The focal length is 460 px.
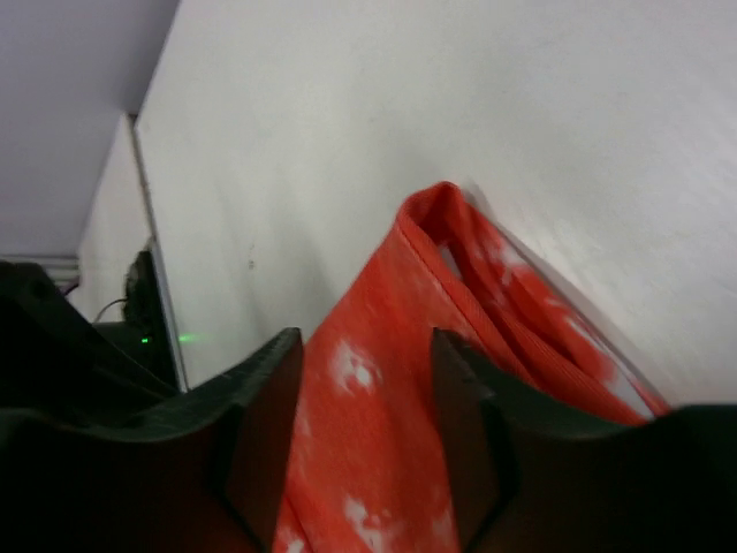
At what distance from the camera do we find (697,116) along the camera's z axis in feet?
0.414

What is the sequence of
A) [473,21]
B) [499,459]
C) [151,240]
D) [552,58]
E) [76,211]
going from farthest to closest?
[76,211] > [151,240] > [473,21] > [552,58] > [499,459]

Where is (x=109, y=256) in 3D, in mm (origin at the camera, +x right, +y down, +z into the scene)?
(-308, -22, 546)

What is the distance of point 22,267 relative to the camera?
18.6 cm

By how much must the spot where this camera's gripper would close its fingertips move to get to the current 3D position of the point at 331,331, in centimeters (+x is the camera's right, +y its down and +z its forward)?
(-1.4, 0.3, 4.6)

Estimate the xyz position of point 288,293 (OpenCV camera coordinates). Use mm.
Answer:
(-45, 11, 269)

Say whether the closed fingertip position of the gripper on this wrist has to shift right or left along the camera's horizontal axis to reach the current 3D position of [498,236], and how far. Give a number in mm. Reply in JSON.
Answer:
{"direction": "right", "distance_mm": 47}

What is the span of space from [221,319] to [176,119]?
203 mm

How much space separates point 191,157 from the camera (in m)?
0.380

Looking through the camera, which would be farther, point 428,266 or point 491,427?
point 428,266

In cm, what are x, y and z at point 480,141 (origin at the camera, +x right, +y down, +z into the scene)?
(4.6, -5.2, 17.8)

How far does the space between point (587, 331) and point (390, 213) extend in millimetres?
104

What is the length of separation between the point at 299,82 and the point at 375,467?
0.216m

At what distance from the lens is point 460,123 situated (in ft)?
0.606

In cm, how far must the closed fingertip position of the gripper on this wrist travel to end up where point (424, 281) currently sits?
2.7

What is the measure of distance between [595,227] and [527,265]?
0.079ft

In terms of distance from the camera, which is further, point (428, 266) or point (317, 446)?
point (317, 446)

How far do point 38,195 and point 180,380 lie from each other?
40.0 centimetres

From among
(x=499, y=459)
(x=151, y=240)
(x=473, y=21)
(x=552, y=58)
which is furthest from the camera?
(x=151, y=240)

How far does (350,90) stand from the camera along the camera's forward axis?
23.6cm

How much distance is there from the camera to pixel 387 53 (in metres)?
0.217

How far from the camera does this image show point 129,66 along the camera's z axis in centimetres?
48.7

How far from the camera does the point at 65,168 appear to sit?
0.568 metres

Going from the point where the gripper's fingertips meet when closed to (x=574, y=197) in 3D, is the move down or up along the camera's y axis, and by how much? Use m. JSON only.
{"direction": "up", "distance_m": 0.046}

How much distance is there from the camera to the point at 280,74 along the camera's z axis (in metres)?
0.285

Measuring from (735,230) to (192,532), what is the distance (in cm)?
14.3
